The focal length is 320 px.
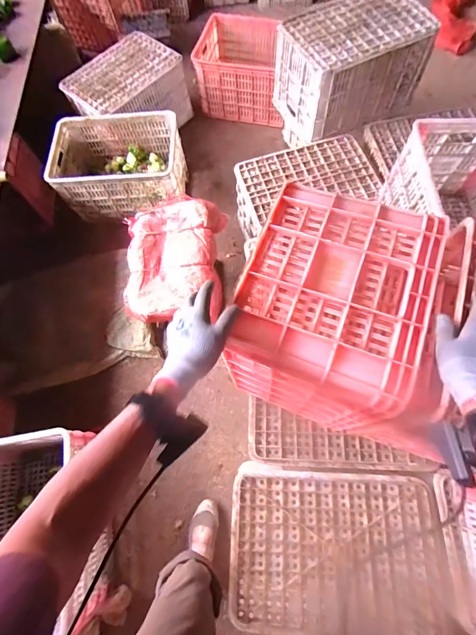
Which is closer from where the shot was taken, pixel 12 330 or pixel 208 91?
pixel 12 330

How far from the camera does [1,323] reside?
1247 mm

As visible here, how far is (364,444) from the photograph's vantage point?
0.898 meters

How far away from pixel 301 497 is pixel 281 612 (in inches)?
9.98

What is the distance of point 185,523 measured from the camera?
3.526ft

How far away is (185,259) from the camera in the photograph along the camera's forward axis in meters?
1.098

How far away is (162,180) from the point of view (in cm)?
128.2

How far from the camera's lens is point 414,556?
0.810 metres

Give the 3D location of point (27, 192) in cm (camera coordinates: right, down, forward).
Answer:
(-83.7, -49.8, 128.9)

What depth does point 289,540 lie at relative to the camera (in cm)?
82.5

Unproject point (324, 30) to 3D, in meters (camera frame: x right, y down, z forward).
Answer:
(0.308, -1.029, 1.159)

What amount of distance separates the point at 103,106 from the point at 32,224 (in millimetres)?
600

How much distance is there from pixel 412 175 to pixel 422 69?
726mm

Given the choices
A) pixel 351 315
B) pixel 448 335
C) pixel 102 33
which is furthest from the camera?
pixel 102 33

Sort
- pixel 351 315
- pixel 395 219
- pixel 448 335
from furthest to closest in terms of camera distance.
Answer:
pixel 395 219, pixel 351 315, pixel 448 335

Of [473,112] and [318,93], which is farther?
[473,112]

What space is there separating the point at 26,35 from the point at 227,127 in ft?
3.223

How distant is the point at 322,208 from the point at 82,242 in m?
1.376

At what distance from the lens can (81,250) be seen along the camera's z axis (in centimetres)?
159.6

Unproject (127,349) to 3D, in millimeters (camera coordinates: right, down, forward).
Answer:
(-442, 127, 1295)

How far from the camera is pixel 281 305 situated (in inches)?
20.01

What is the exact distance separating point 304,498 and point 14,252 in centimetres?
133.0

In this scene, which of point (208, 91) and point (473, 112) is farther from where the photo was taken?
point (208, 91)
